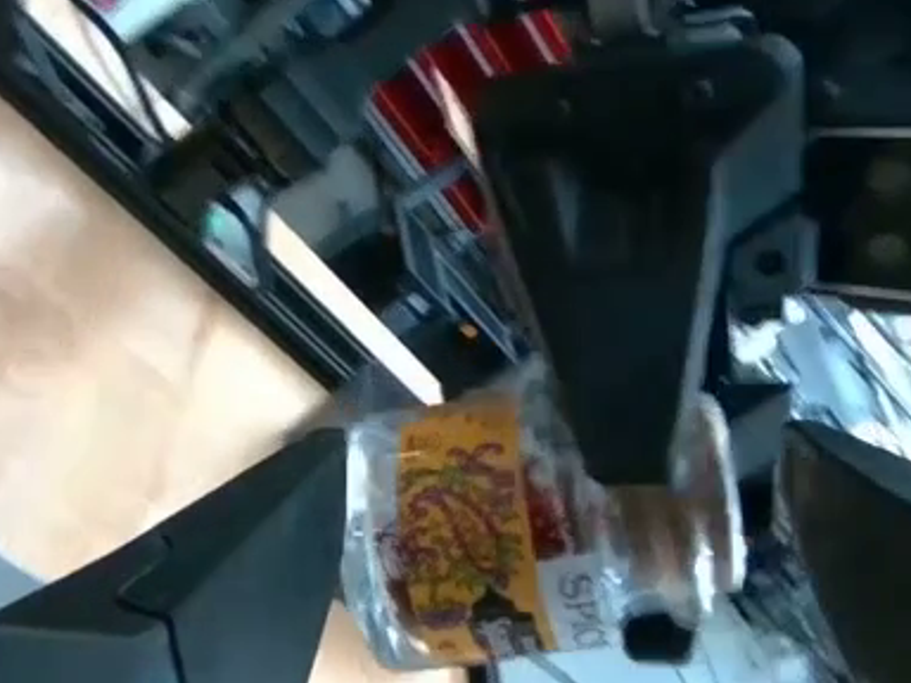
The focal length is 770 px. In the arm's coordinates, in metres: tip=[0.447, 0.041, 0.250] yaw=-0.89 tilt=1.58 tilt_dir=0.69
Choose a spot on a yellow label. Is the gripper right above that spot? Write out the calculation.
Yellow label: at (478, 520)
Where the gripper would land: (557, 451)
Error right in the image ≈ 0.002 m
Error up in the image ≈ -0.002 m
Image right, in the arm's axes = (cos(yaw), sin(yaw)) = (cos(-0.89), sin(-0.89)) = (0.629, -0.777)
Image up, in the arm's axes = (-sin(yaw), cos(yaw)) = (0.777, 0.629)
Move = error right · image right + error up · image up = 0.002 · (0.629, -0.777) + (-0.002) · (0.777, 0.629) = (0.000, -0.003) m
Target = tip + move = (0.447, 0.041) + (0.000, -0.003) = (0.447, 0.038) m
Length of the move = √(0.000² + (-0.003)²) = 0.003 m
Lined up (within 0.02 m)? 0.003 < 0.02, so yes
